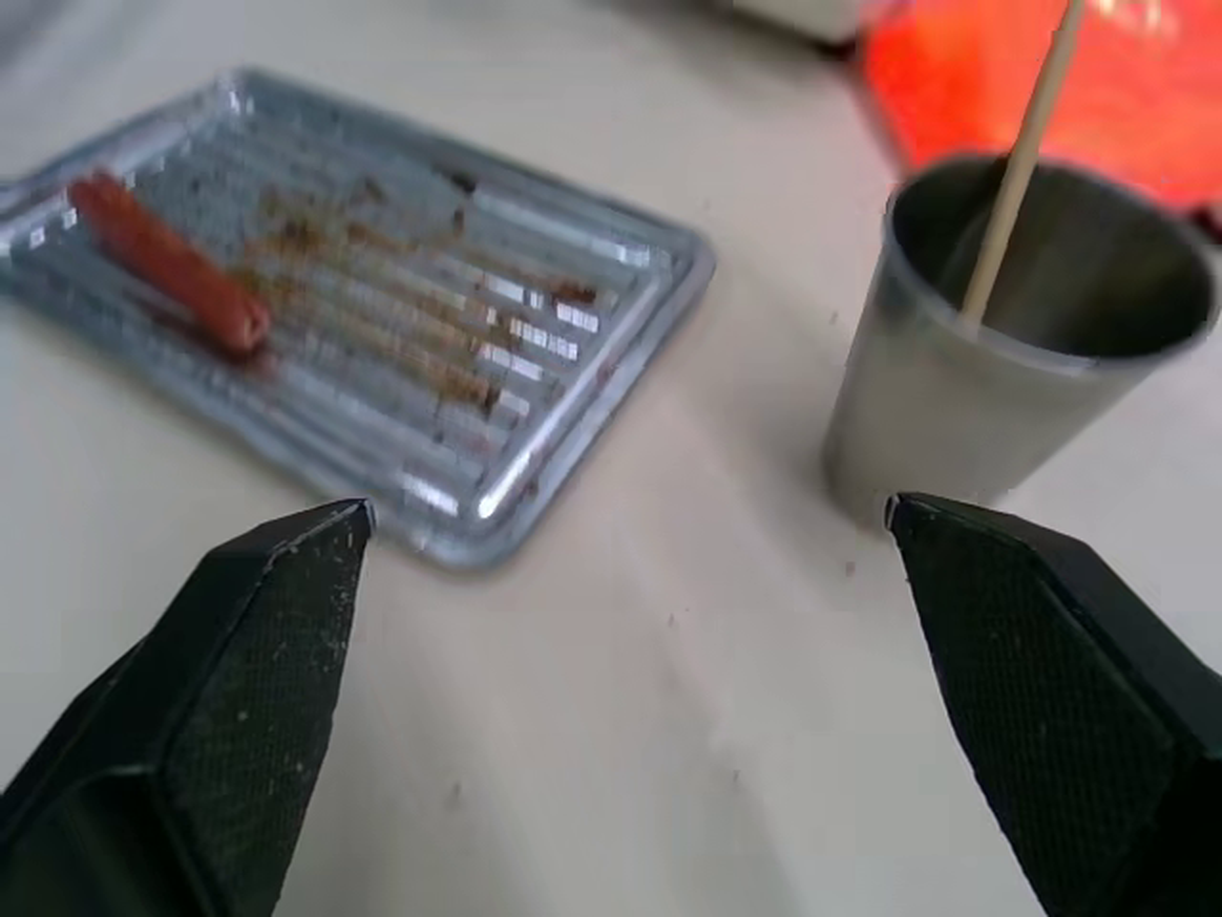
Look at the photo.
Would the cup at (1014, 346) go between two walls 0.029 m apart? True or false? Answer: False
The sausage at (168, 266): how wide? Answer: roughly 0.017 m
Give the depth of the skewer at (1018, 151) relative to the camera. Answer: 0.154 m or so.
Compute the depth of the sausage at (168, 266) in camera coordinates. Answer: 0.233 m or so.
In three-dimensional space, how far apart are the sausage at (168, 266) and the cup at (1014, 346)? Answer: They're about 0.234 m apart.
